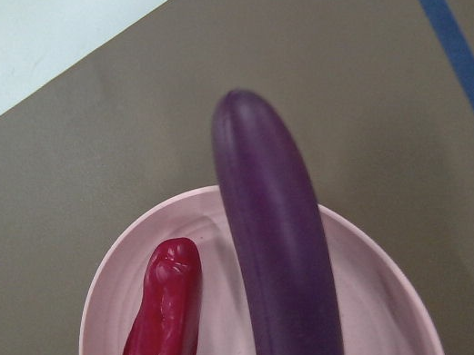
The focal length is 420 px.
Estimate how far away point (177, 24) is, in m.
0.267
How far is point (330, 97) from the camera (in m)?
0.229
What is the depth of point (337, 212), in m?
0.227
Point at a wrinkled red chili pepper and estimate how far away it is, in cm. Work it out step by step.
Pixel: (159, 350)
Endpoints: (138, 314), (197, 326)
Size in pixels = sqrt((197 - 138)^2 + (326 - 314)^2) = 60 px
Actual size: about 3.4 cm
Distance from the camera = focal length * actual size / size in pixels = 420 * 3.4 / 60 = 23.8 cm
